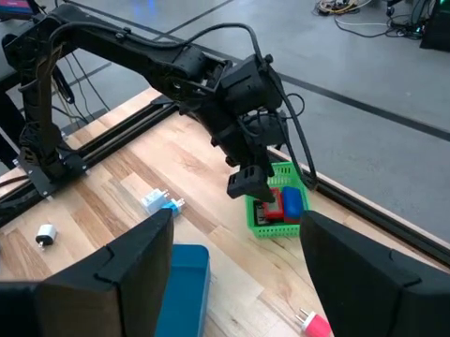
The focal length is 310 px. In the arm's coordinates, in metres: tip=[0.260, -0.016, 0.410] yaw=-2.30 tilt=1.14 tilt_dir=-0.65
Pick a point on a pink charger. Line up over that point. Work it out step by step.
Pink charger: at (314, 321)
Going straight down, the gripper lands: below the image
Offset right in the image: about 0.074 m
Offset up in the image: about 0.088 m
Image right, in the arm's axes = (cos(yaw), sin(yaw)) = (cos(-2.30), sin(-2.30)) = (-0.666, -0.746)
Image up, in the arm's axes = (-sin(yaw), cos(yaw)) = (0.746, -0.666)
Move = offset right * image right + offset up * image up = 0.074 * (-0.666, -0.746) + 0.088 * (0.746, -0.666) = (0.016, -0.114) m
Target = tip + move = (0.260, -0.016) + (0.016, -0.114) = (0.276, -0.130) m
Length of the move = sqrt(0.016^2 + (-0.114)^2) = 0.115 m
Lined up before the move (within 0.02 m)? 0.115 >= 0.02, so no
